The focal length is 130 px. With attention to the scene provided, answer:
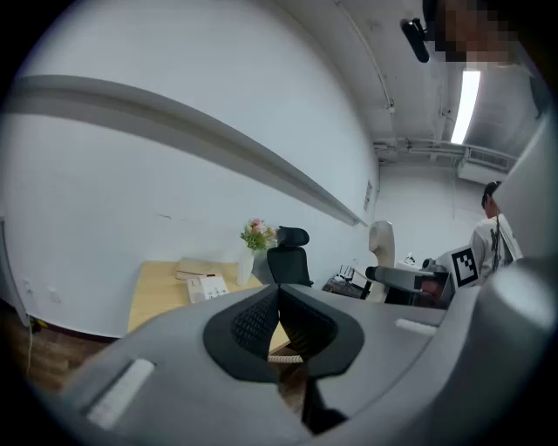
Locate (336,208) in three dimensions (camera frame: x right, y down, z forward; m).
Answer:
(0.788, -0.185, 1.780)

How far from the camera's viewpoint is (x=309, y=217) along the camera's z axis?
137.5cm

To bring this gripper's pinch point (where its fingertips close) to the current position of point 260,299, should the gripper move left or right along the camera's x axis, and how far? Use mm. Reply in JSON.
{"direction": "left", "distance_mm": 22}

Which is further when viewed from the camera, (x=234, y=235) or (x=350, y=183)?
(x=350, y=183)

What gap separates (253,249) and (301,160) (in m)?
0.708

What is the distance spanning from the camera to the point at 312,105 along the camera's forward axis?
2.892 ft

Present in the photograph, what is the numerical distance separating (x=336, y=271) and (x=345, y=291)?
1.570ft

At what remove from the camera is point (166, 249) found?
0.581 meters

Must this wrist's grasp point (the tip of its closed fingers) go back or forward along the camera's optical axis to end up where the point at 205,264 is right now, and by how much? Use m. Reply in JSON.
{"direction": "forward", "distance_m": 0.543}

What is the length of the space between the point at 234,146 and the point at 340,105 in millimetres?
1441

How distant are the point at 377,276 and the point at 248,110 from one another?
0.854 metres

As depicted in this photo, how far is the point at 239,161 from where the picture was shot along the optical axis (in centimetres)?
76.7

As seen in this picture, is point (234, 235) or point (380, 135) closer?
point (234, 235)

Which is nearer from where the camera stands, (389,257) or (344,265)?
(389,257)

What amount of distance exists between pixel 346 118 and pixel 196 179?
6.011 ft

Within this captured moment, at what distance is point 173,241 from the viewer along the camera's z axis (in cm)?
60.6

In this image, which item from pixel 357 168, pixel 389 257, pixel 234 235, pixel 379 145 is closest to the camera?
pixel 389 257

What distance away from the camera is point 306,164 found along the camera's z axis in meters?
0.954

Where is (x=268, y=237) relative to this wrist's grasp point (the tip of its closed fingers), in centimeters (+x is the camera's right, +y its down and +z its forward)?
(-6.5, 2.5, 54.1)

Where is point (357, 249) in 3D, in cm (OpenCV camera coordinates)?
(192.2, 69.7, 296.4)

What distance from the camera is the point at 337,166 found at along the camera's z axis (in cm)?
130.7

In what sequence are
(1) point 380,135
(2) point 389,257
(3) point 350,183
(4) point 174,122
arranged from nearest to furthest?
(2) point 389,257 < (4) point 174,122 < (3) point 350,183 < (1) point 380,135

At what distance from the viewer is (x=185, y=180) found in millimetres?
592

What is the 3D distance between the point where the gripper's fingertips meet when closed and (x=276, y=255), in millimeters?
883

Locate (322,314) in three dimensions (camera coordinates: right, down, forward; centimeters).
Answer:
(2.3, 5.2, 6.3)

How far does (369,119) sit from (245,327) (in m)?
3.135

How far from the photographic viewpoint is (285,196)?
1.094 metres
